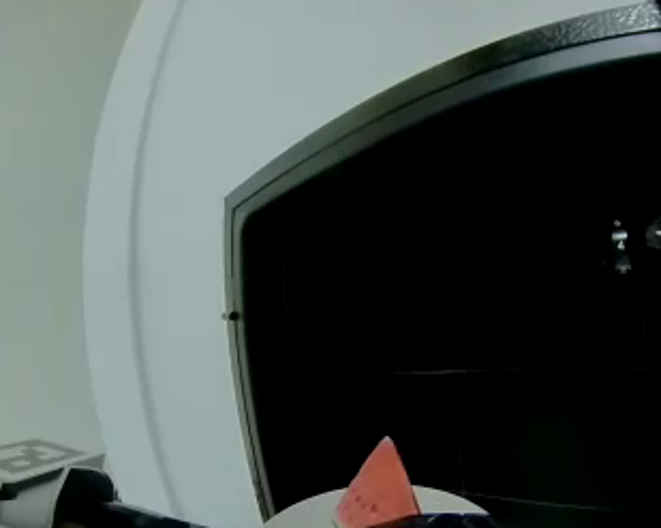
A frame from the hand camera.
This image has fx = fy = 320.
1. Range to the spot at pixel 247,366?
10.6 in
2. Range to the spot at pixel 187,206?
27.7 in
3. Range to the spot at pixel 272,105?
31.6 in
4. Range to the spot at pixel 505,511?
11.6 in
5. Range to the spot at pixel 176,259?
26.5 in
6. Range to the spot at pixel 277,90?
32.0 in
